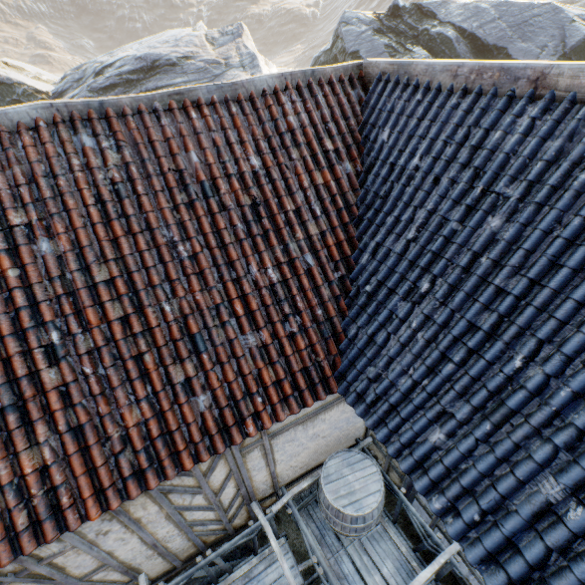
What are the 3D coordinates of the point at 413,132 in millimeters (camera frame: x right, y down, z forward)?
(1549, -2069, 4162)

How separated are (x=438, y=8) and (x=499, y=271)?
19987mm

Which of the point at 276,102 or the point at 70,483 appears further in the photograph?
the point at 276,102

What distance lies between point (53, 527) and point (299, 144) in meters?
5.14

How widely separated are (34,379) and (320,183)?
4046 mm

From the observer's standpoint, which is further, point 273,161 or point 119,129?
point 273,161

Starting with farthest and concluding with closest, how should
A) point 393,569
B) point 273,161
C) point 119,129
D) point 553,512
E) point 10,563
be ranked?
1. point 393,569
2. point 273,161
3. point 119,129
4. point 10,563
5. point 553,512

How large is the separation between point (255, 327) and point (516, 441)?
271cm

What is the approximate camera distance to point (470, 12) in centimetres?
1566

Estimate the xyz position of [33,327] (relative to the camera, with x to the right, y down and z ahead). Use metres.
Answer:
(-2.65, 0.35, 3.18)

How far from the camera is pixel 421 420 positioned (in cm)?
322

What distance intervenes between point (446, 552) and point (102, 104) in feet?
23.3

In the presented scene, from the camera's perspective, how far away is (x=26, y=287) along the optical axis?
3253 mm

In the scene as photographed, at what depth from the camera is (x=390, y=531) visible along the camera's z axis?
16.9ft

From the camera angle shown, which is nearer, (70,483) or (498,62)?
(70,483)

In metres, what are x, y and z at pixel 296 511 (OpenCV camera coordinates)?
(0.05, 3.22, 4.67)

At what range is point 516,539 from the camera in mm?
2527

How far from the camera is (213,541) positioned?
16.8ft

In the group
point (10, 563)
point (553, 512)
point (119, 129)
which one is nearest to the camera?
point (553, 512)

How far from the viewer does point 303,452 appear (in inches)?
194

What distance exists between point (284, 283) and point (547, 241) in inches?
105

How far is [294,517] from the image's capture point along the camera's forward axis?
4801mm

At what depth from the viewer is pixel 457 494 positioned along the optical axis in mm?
2848
